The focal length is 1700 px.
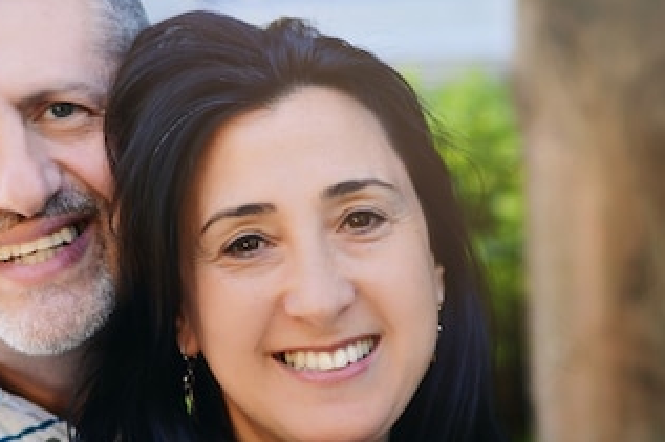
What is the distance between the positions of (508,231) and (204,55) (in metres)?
2.50

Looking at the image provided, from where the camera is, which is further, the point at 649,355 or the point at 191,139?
the point at 649,355

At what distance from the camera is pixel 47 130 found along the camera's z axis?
2.50m

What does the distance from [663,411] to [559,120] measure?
0.73 meters

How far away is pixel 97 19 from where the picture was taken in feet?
8.42

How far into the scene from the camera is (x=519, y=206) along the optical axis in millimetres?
4707

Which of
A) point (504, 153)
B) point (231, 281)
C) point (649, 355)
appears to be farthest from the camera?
point (504, 153)

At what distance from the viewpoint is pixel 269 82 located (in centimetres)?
233

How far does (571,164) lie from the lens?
407 centimetres

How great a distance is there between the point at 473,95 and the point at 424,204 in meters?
2.73

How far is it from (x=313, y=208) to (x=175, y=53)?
12.4 inches

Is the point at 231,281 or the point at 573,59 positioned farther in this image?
the point at 573,59

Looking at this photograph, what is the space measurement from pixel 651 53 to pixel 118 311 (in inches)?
76.4

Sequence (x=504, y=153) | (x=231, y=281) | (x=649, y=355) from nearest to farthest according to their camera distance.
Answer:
(x=231, y=281) → (x=649, y=355) → (x=504, y=153)

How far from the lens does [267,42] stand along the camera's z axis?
7.77ft

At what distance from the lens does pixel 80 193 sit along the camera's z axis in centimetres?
249

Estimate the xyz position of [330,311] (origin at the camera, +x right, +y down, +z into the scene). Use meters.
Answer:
(0.00, 0.12, 2.23)

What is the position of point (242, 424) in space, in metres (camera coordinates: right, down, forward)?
(-0.13, 0.29, 2.44)

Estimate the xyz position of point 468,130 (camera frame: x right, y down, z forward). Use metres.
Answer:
(0.40, -0.26, 4.97)

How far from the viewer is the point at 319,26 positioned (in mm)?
2544

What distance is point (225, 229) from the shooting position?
7.47 ft

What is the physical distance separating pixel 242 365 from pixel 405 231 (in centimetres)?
30

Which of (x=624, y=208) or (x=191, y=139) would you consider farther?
(x=624, y=208)
